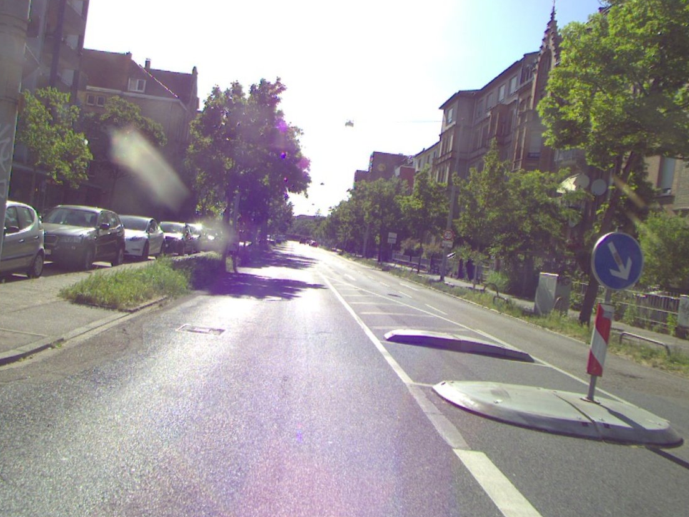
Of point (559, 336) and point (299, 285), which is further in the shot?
point (299, 285)

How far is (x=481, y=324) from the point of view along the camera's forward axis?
53.3 feet

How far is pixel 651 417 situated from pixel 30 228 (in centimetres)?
1129

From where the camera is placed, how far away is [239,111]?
25.3 meters

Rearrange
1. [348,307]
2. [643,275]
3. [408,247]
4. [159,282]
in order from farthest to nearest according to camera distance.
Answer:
1. [408,247]
2. [348,307]
3. [159,282]
4. [643,275]

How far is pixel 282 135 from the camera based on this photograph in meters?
26.9

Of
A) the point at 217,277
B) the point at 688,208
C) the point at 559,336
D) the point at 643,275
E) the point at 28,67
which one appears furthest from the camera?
the point at 688,208

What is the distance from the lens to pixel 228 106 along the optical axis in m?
26.4

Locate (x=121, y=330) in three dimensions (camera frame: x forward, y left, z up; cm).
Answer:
(824, 308, -95)

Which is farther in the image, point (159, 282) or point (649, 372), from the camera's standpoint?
point (159, 282)

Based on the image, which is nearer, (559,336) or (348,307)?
(348,307)

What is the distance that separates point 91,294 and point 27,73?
14.5 feet

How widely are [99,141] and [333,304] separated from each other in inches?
1630

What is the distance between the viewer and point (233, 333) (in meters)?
9.02

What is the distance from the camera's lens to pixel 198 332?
28.6ft

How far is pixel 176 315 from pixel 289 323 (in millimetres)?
1964

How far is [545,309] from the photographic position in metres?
21.3

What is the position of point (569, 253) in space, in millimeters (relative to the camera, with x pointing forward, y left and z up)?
(38973, -13552, 305)

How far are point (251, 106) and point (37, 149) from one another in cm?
1482

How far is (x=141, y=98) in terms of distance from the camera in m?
60.0

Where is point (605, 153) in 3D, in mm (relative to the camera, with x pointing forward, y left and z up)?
(17278, -6966, 2733)

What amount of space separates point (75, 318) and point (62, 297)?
75.4 inches

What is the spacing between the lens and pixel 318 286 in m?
20.8
